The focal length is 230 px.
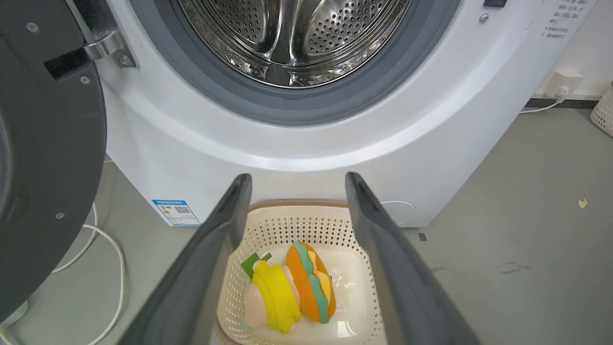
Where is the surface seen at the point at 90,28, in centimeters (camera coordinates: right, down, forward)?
(-25.2, -18.1, 25.8)

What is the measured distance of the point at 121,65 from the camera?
29.6cm

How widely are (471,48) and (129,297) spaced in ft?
2.456

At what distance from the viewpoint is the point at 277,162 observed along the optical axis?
0.407m

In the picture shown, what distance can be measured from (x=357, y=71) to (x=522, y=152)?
770 mm

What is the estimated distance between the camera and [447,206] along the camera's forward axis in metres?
0.645

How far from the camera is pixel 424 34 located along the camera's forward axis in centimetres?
26.4

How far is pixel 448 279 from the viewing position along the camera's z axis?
52.6cm

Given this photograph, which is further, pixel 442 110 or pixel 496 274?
pixel 496 274

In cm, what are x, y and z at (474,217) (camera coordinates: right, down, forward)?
(45.6, 9.6, 62.6)

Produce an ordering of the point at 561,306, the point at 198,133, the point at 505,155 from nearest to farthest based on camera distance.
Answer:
the point at 198,133 < the point at 561,306 < the point at 505,155

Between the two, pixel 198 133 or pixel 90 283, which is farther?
pixel 90 283

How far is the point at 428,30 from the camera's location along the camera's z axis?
0.855 ft

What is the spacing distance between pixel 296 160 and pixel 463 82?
26.4 centimetres

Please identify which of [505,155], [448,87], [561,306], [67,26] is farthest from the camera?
[505,155]

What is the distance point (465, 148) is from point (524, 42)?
0.156 meters

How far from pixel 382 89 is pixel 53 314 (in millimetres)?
783

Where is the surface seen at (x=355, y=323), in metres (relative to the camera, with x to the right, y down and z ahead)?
(0.097, 0.277, 0.455)

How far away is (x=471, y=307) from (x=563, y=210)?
45.7 cm

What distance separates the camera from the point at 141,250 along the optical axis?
56.2 cm

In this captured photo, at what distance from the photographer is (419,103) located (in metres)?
0.328

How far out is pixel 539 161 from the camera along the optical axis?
74.5 cm
